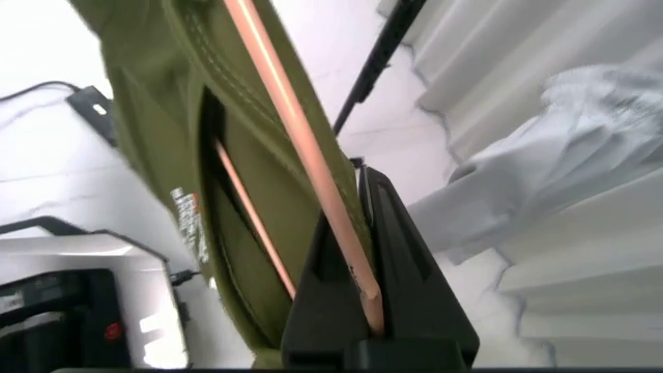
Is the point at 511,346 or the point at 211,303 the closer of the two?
the point at 211,303

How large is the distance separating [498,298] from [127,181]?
137.1 centimetres

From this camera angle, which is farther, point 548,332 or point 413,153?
point 413,153

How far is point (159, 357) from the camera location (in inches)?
27.48

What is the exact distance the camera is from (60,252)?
697 mm

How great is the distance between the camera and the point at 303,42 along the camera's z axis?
4.826 feet

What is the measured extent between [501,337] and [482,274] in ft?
0.75

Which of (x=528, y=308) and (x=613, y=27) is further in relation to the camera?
(x=528, y=308)

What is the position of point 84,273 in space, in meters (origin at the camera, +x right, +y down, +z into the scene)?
(-0.524, 0.181, 0.713)

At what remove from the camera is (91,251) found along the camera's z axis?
2.397 ft

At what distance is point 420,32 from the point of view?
155.7 cm

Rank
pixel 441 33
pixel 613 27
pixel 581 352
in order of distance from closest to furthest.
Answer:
pixel 613 27
pixel 581 352
pixel 441 33

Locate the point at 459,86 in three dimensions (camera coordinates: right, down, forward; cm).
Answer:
(54.1, -42.1, 136.7)

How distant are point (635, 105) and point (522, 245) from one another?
1080mm

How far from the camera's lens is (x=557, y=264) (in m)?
1.08

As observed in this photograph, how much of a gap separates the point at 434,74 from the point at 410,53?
0.732ft

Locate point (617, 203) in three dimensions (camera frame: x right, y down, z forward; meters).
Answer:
(0.782, 0.040, 0.885)

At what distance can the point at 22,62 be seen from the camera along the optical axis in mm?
1067

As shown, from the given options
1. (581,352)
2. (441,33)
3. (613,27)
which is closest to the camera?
(613,27)

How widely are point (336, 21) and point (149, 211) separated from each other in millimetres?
1191

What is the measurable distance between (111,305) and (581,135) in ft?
2.80

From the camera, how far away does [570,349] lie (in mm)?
1132

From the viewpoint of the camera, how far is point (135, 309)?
71.8cm
